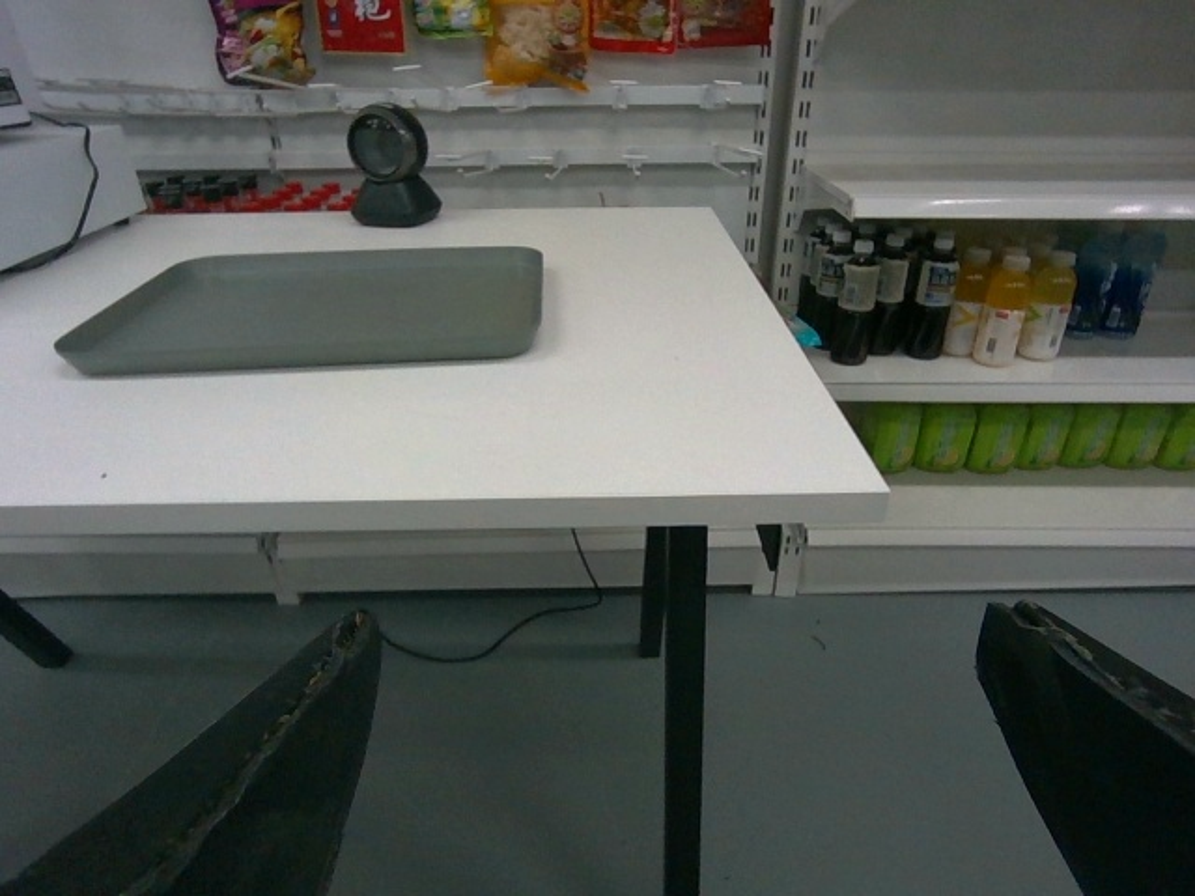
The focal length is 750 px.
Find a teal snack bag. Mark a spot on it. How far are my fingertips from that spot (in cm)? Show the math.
Where the fingertips would meet: at (677, 630), depth ≈ 10.1 cm
Teal snack bag: at (947, 424), depth ≈ 142.9 cm
Ahead = object depth − fingertip depth = 142.9 − 10.1 = 132.8 cm
Right of the fingertips ≈ 63.4 cm
Down from the fingertips ≈ -9.3 cm
Total distance = √(ahead² + right² + down²) = √(132.8² + 63.4² + (-9.3)²) = 147.5 cm
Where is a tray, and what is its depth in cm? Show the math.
Location: (482, 303)
Edges: (91, 319), (540, 299)
Size in pixels = √((540 − 91)² + (319 − 299)²) = 449 px
Real size ≈ 35.6 cm
Depth = focal length × real size ÷ size in pixels = 750 × 35.6 ÷ 449 = 59.5 cm
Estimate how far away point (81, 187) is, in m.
0.837
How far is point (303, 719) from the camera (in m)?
0.077
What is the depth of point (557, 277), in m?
0.736
